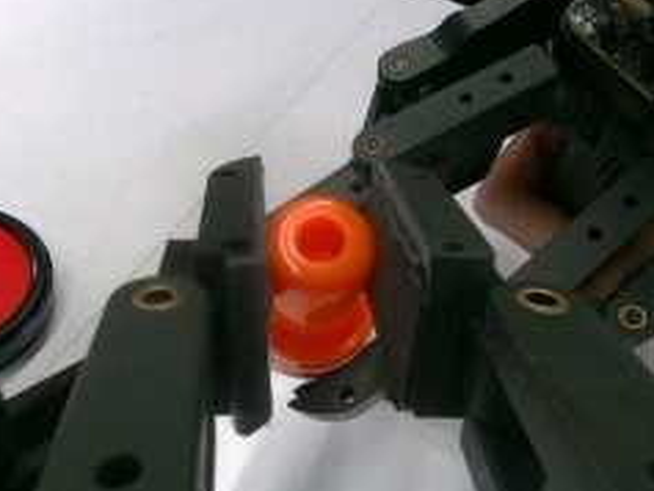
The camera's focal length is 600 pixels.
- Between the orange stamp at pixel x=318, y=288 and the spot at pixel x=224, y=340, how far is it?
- Roughly 23 millimeters
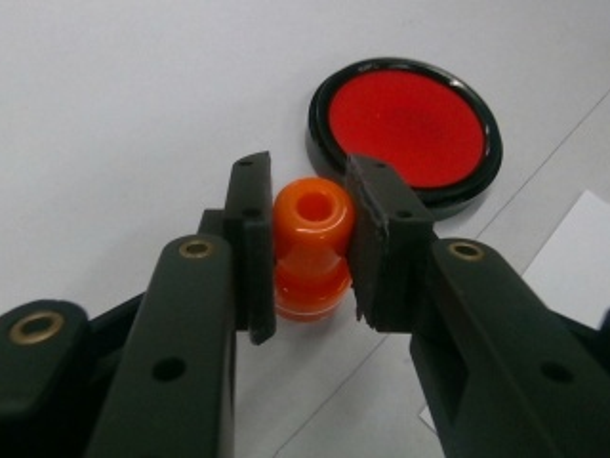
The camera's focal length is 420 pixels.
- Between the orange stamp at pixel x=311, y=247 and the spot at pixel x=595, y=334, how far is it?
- Roughly 52 millimeters
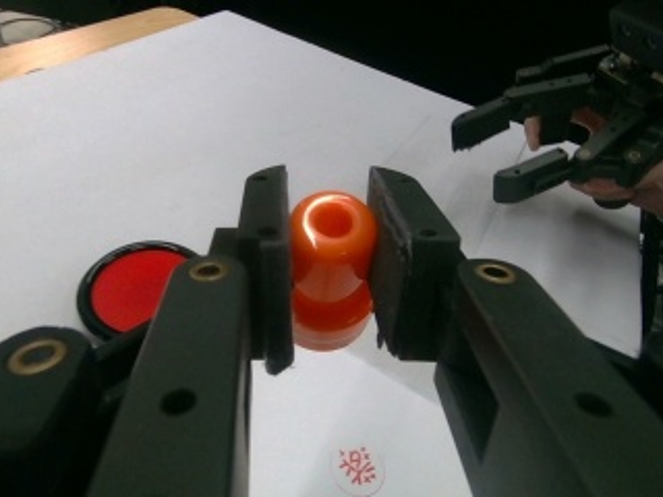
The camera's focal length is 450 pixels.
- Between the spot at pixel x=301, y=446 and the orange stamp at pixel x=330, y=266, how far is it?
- Roughly 129 millimeters
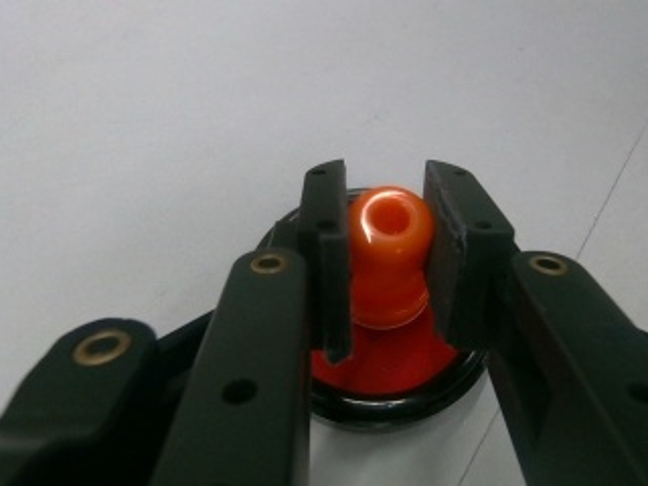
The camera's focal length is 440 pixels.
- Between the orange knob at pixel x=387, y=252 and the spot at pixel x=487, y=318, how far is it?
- Roughly 25 millimeters
